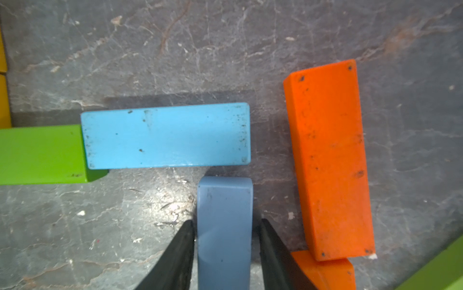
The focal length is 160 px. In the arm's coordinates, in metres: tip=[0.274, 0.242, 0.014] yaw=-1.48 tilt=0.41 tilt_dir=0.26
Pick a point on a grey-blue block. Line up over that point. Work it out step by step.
Grey-blue block: at (226, 198)
Spot straight below the gripper: (228, 233)
Offset right in the picture ≈ -0.001 m
Offset up in the picture ≈ 0.023 m
Picture right, in the arm's axes = (cos(yaw), sin(yaw)) = (cos(-1.48), sin(-1.48)) = (0.091, -0.996)
Picture up, in the arm's axes = (-sin(yaw), cos(yaw)) = (0.996, 0.091)
Move = offset right × picture right + offset up × picture up = -0.001 × (0.091, -0.996) + 0.023 × (0.996, 0.091) = (0.023, 0.003) m
New position = tip + move = (0.274, 0.242) + (0.023, 0.003) = (0.297, 0.245) m
Distance to move = √(0.023² + 0.003²) = 0.023 m
Lined up to begin with (within 0.02 m)? 0.023 ≥ 0.02, so no
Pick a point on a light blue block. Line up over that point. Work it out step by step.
Light blue block: at (165, 135)
Spot straight below the gripper: (228, 233)
Offset right in the picture ≈ -0.032 m
Offset up in the picture ≈ 0.053 m
Picture right, in the arm's axes = (cos(yaw), sin(yaw)) = (cos(-1.48), sin(-1.48)) = (0.091, -0.996)
Picture up, in the arm's axes = (-sin(yaw), cos(yaw)) = (0.996, 0.091)
Move = offset right × picture right + offset up × picture up = -0.032 × (0.091, -0.996) + 0.053 × (0.996, 0.091) = (0.050, 0.037) m
New position = tip + move = (0.274, 0.242) + (0.050, 0.037) = (0.324, 0.279) m
Distance to move = √(0.050² + 0.037²) = 0.062 m
Lined up to begin with (within 0.02 m)? 0.062 ≥ 0.02, so no
